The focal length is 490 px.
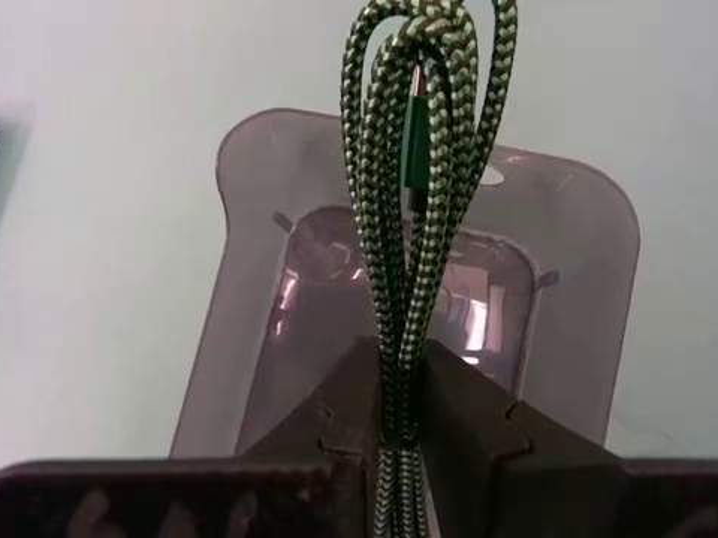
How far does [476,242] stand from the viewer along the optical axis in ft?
0.774

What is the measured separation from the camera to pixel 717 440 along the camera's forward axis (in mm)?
216

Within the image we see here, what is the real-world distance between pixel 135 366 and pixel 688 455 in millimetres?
268

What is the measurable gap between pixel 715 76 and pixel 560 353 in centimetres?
15.6

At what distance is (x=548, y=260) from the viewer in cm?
23.0

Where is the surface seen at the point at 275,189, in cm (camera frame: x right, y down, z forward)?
(-3.6, -3.5, 21.2)

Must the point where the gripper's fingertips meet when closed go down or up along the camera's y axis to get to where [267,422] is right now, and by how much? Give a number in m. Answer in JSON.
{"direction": "down", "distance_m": 0.055}

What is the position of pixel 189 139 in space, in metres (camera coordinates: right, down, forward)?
(-0.092, -0.070, 0.261)

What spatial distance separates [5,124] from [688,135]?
1.199ft

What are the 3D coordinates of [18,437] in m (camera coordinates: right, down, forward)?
(-0.181, 0.090, 0.252)

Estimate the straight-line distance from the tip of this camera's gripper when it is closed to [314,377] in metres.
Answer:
0.133

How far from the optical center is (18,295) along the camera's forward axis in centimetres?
25.9

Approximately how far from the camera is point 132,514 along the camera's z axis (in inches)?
1.37

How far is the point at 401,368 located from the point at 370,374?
12 mm

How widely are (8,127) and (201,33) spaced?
0.407 feet

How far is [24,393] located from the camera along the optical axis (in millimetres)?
253

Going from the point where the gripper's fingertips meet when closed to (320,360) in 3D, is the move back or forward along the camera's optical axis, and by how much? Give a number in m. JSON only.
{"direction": "forward", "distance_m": 0.126}

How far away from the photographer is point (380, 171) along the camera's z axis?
0.293 feet

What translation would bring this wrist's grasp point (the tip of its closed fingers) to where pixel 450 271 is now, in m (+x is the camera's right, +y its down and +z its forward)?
(0.035, -0.019, 0.126)

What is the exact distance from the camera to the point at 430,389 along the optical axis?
0.083m

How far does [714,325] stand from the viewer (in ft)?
0.725

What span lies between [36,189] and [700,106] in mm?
349
